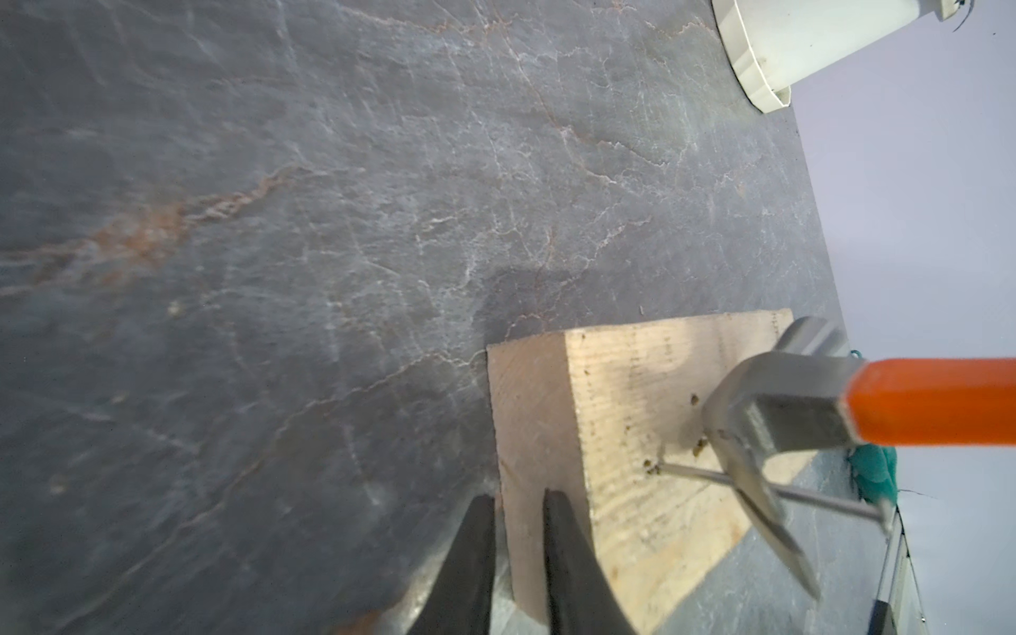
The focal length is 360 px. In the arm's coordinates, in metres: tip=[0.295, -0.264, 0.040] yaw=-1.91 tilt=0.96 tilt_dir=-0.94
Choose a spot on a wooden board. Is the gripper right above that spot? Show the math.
Wooden board: at (601, 391)
Spot straight below the gripper: (469, 501)
Gap right in the picture: about 0.018 m
Gap up in the picture: about 0.030 m
Picture right, in the arm's axes = (cos(yaw), sin(yaw)) = (cos(-1.91), sin(-1.91)) = (-0.333, -0.943)
Picture up, in the arm's axes = (-sin(yaw), cos(yaw)) = (0.943, -0.333)
Move = gap right * picture right + gap up * picture up = 0.018 * (-0.333, -0.943) + 0.030 * (0.943, -0.333) = (0.022, -0.027) m
New position = tip + move = (0.295, -0.264) + (0.022, -0.027) = (0.317, -0.291) m
Distance to move = sqrt(0.022^2 + (-0.027)^2) = 0.035 m
Lined up (within 0.02 m)? 0.035 >= 0.02, so no
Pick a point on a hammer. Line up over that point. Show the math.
Hammer: at (802, 398)
Spot straight below the gripper: (469, 501)
Gap right in the picture: about 0.055 m
Gap up in the picture: about 0.028 m
Picture right, in the arm's axes = (cos(yaw), sin(yaw)) = (cos(-1.91), sin(-1.91)) = (-0.333, -0.943)
Picture up, in the arm's axes = (-sin(yaw), cos(yaw)) = (0.943, -0.333)
Move = gap right * picture right + gap up * picture up = 0.055 * (-0.333, -0.943) + 0.028 * (0.943, -0.333) = (0.008, -0.061) m
New position = tip + move = (0.295, -0.264) + (0.008, -0.061) = (0.303, -0.325) m
Distance to move = sqrt(0.008^2 + (-0.061)^2) = 0.062 m
Lined up before moving (within 0.02 m)? 0.062 >= 0.02, so no
